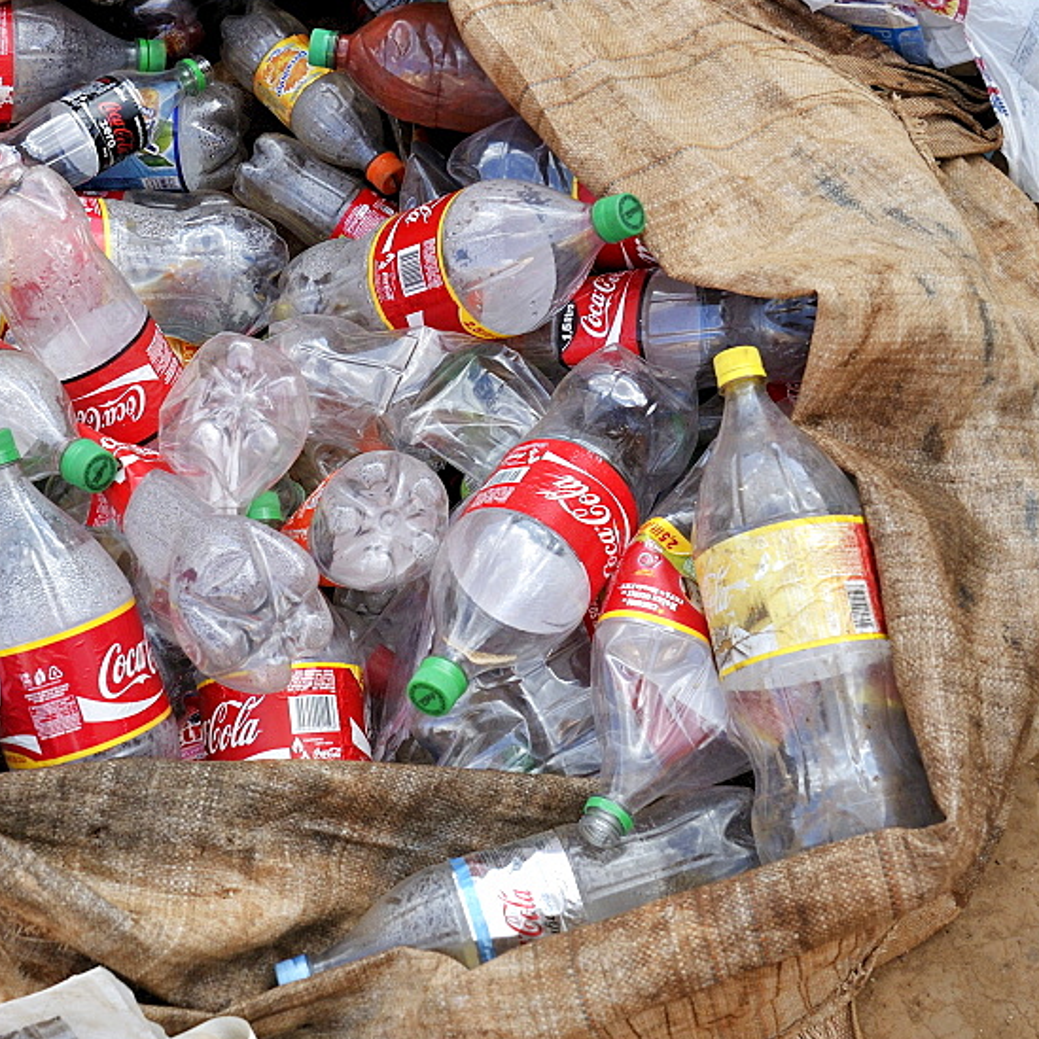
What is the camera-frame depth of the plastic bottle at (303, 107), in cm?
250.0
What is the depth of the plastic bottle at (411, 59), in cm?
240.8
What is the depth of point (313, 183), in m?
2.527
